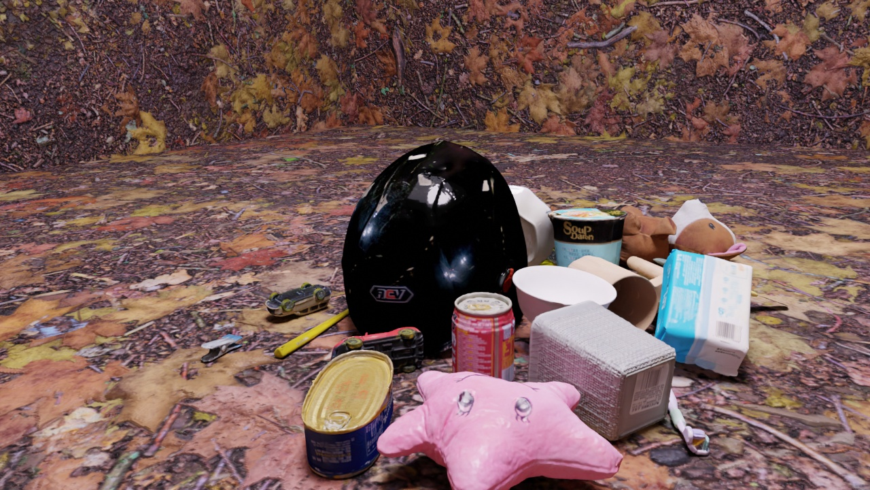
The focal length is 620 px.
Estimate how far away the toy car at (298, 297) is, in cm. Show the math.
Endpoints: (267, 310), (330, 290)
Physical size ≈ 9.1 cm
Size in the image = √((330 - 267)² + (310 - 290)²) = 66 px
Distance = focal length · physical size / size in the image = 620 · 9.1 / 66 = 85.5 cm
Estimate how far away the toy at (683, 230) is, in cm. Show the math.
Endpoints: (622, 248), (746, 246)
Physical size ≈ 20.1 cm
Size in the image = √((746 - 622)² + (248 - 246)²) = 124 px
Distance = focal length · physical size / size in the image = 620 · 20.1 / 124 = 100.5 cm
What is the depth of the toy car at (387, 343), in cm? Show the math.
Endpoints: (331, 350), (423, 349)
Physical size ≈ 10.2 cm
Size in the image = √((423 - 331)² + (350 - 349)²) = 92 px
Distance = focal length · physical size / size in the image = 620 · 10.2 / 92 = 68.7 cm
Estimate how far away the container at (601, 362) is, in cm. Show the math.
Endpoints: (530, 330), (667, 412)
Physical size ≈ 15.6 cm
Size in the image = √((667 - 530)² + (412 - 330)²) = 160 px
Distance = focal length · physical size / size in the image = 620 · 15.6 / 160 = 60.5 cm
